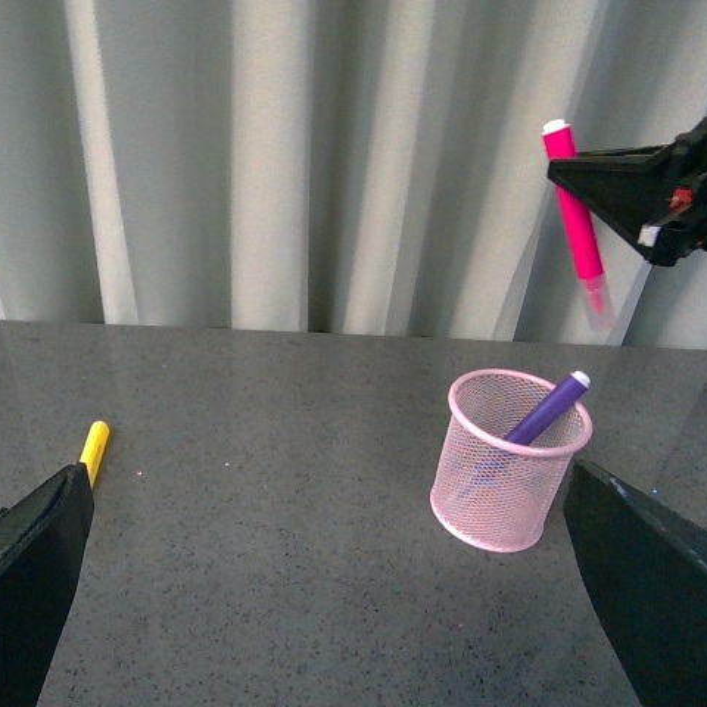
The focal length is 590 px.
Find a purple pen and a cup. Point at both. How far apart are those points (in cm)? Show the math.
Purple pen: pixel (570, 389), depth ≈ 38.2 cm
Cup: pixel (495, 486), depth ≈ 37.9 cm
Difference across the image ≈ 8.0 cm
Depth difference = 38.2 - 37.9 = 0.3 cm
Total distance = √(difference across the image² + depth difference²) = √(8.0² + 0.3²) = 8.0 cm
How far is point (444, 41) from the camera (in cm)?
51.6
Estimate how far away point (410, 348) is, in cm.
65.9
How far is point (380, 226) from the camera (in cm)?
60.5
